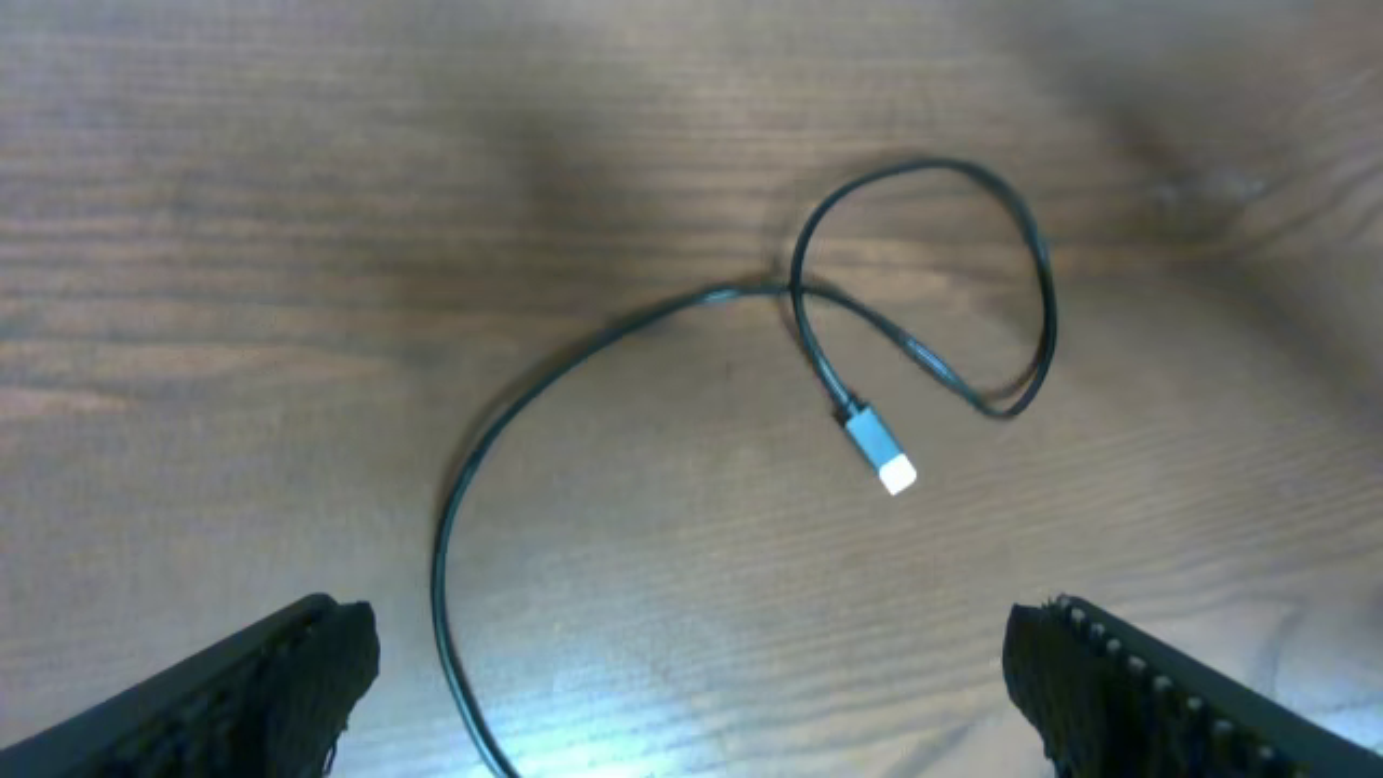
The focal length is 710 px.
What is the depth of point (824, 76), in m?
0.339
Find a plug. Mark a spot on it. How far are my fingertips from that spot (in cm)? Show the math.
Where the fingertips would meet: at (690, 638), depth ≈ 9.5 cm
Plug: at (867, 431), depth ≈ 29.6 cm
Ahead = object depth − fingertip depth = 29.6 − 9.5 = 20.1 cm
Right of the fingertips ≈ 7.3 cm
Down from the fingertips ≈ -1.6 cm
Total distance = √(ahead² + right² + down²) = √(20.1² + 7.3² + (-1.6)²) = 21.4 cm
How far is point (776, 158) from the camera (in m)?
0.322
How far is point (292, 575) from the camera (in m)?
0.238
